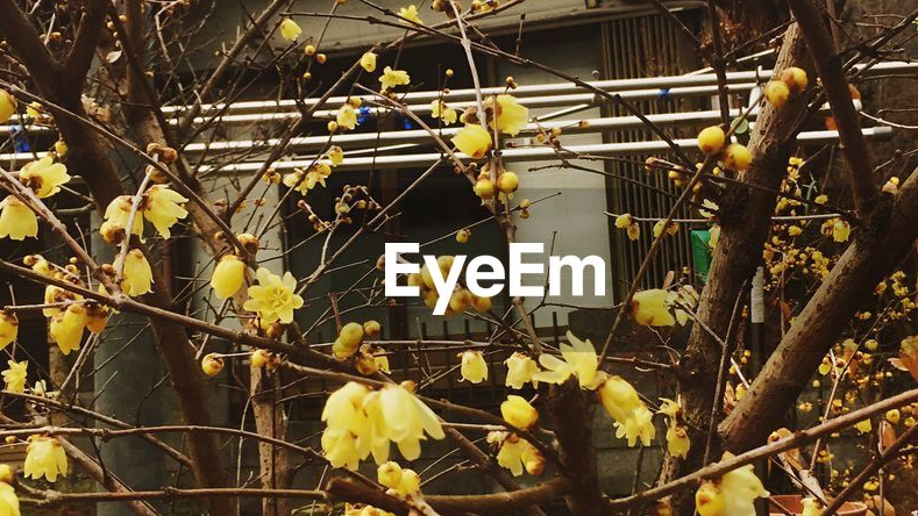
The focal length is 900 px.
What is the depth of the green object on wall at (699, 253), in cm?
390.7
